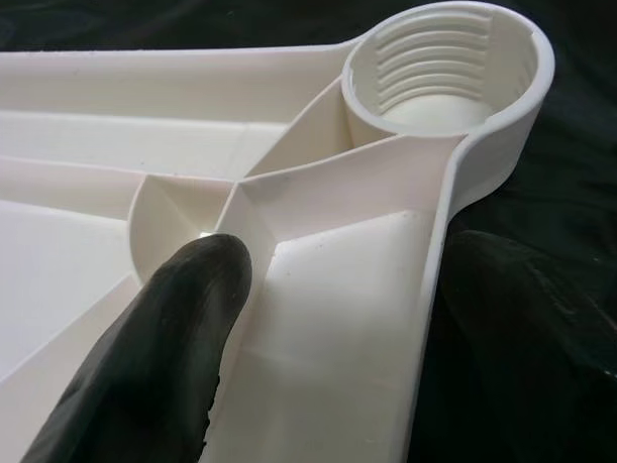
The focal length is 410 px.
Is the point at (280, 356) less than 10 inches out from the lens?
Yes.
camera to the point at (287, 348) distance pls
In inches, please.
Roughly 4.7 inches.
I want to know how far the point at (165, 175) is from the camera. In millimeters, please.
Roughly 143 millimeters.
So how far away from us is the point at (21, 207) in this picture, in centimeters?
Roughly 18.9 centimeters.
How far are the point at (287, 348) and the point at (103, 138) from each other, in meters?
Roughly 0.153 meters.
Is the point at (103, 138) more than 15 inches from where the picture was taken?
No.
